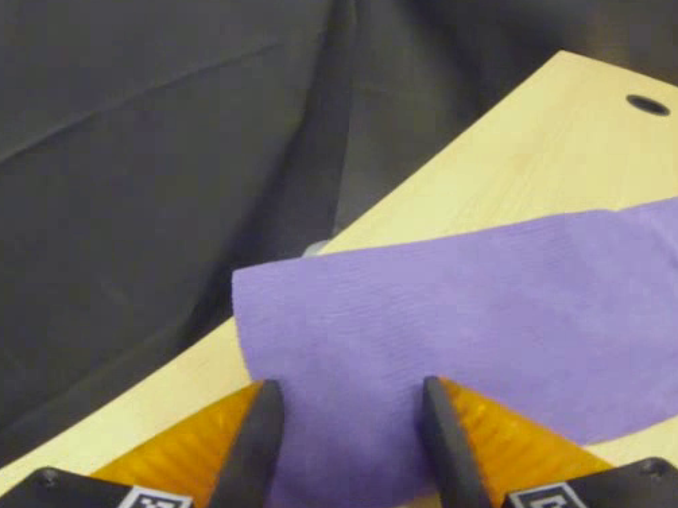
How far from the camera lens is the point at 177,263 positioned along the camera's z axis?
0.705m

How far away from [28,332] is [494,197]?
64.1 centimetres

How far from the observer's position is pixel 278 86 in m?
0.684

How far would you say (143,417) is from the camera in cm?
17.2

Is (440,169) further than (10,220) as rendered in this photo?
No

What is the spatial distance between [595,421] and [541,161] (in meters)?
0.248

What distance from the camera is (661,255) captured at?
21.2cm

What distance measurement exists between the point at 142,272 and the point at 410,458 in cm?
61.8

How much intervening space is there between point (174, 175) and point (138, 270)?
0.602ft

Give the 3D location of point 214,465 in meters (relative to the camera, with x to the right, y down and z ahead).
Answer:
(-0.031, 0.062, 0.094)

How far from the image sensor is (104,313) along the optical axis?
622mm

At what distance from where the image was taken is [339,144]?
35.38 inches

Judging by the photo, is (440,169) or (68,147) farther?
(68,147)

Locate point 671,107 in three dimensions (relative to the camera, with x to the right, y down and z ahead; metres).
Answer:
(0.444, -0.202, 0.414)

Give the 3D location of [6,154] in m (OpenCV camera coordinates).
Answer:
(-0.402, -0.117, 0.391)

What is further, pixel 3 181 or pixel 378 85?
pixel 378 85

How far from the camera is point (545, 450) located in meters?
0.093

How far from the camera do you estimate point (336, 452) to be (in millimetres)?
145

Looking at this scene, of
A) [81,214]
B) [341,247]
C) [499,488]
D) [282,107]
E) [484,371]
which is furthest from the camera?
[282,107]

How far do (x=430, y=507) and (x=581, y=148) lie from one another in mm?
348

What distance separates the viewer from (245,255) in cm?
83.5

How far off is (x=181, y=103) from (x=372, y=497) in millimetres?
596

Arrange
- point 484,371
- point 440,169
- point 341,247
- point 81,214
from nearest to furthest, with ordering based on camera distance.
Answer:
point 484,371, point 341,247, point 440,169, point 81,214
